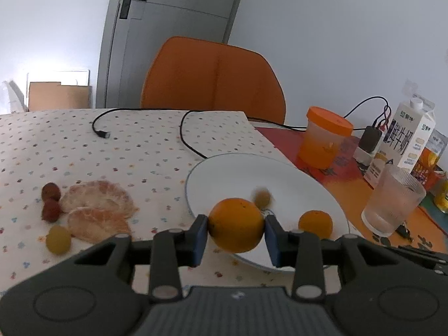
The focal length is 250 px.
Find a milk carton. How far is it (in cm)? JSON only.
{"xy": [411, 127], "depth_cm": 40.0}
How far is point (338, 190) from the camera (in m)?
0.44
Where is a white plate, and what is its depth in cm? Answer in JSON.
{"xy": [224, 176], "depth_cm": 33.0}
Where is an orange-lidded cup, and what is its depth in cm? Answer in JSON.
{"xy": [326, 130], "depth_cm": 45.0}
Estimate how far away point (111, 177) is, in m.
0.29
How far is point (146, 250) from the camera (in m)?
0.09
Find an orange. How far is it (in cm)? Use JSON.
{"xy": [235, 225], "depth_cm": 13.5}
